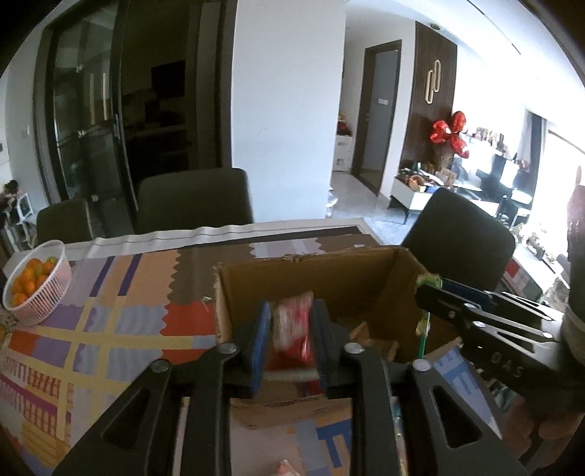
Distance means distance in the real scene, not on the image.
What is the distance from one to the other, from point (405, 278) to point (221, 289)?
8.86 inches

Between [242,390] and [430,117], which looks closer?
[242,390]

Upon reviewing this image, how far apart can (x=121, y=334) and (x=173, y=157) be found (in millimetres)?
1434

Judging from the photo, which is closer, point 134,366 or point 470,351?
point 470,351

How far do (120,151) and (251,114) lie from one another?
2.865ft

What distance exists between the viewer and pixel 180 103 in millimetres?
1112

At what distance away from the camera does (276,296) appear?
0.265m

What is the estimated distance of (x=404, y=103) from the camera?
5.931 ft

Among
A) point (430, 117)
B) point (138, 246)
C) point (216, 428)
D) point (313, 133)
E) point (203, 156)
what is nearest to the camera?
point (216, 428)

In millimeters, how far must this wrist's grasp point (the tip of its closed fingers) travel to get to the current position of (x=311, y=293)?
150

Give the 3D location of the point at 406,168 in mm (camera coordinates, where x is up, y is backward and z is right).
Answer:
(854, -2061, 1246)

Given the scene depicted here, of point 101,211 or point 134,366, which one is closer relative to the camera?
point 134,366

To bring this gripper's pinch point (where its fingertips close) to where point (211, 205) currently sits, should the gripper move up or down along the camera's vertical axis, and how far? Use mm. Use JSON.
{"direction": "up", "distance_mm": 166}

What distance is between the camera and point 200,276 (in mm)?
416

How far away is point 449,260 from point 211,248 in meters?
0.705

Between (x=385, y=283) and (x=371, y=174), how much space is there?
132.61 inches

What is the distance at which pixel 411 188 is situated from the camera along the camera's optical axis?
195.9 centimetres

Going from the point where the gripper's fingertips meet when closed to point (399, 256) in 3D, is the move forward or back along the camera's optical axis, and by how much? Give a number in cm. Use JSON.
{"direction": "forward", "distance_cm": 13.9}

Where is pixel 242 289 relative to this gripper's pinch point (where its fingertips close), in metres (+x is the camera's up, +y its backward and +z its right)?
(-0.011, -0.116, -0.053)

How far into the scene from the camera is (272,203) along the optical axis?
1382 mm

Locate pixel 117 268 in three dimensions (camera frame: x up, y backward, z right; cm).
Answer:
(-4.5, -40.9, -39.8)

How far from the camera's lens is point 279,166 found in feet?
4.089

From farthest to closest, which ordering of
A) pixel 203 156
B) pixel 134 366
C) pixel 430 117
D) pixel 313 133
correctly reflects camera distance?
pixel 430 117
pixel 203 156
pixel 313 133
pixel 134 366

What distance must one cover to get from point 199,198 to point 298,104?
82.3 cm

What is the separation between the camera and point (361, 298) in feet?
1.024

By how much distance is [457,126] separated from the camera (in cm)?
175.7

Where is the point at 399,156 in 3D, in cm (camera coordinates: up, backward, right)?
(101.7, -210.4, 120.4)
